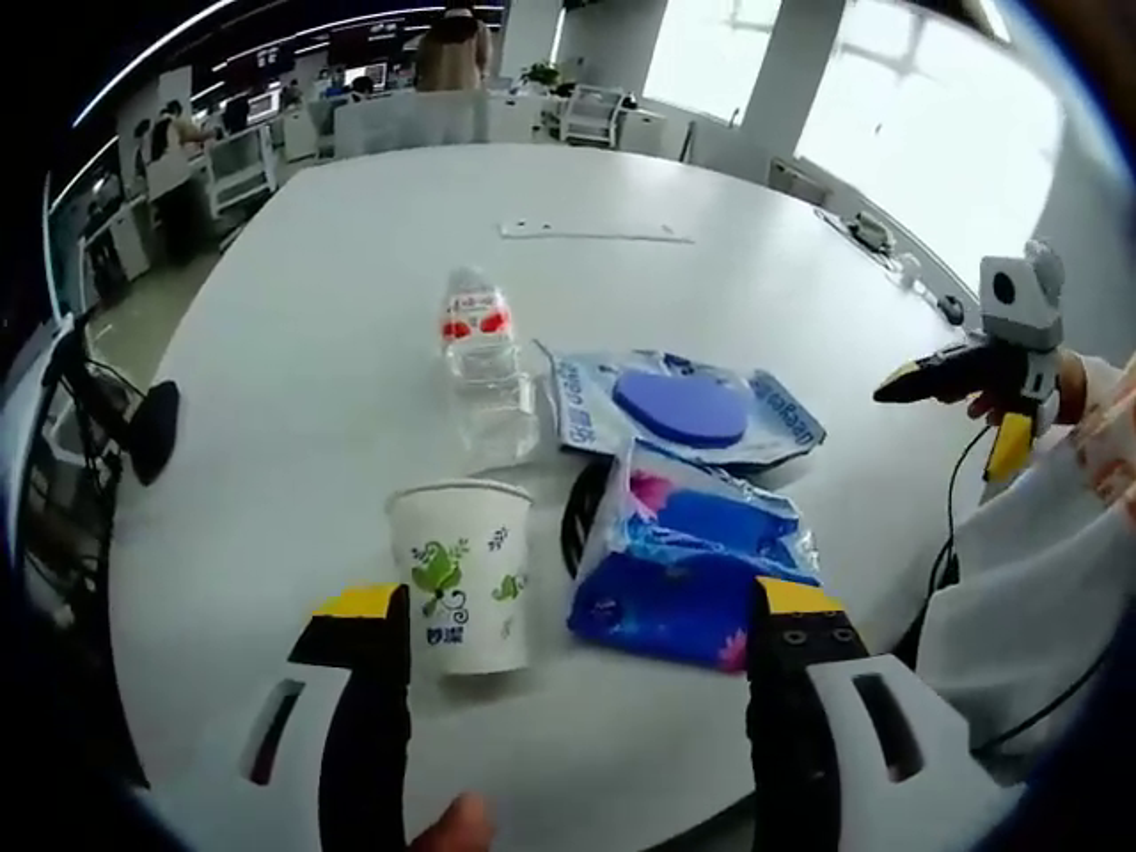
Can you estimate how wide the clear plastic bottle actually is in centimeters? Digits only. 4.6
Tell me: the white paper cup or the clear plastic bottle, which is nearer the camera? white paper cup
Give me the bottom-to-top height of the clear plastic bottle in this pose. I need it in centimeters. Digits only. 5.6
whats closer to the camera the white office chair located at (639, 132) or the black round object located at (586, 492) black round object
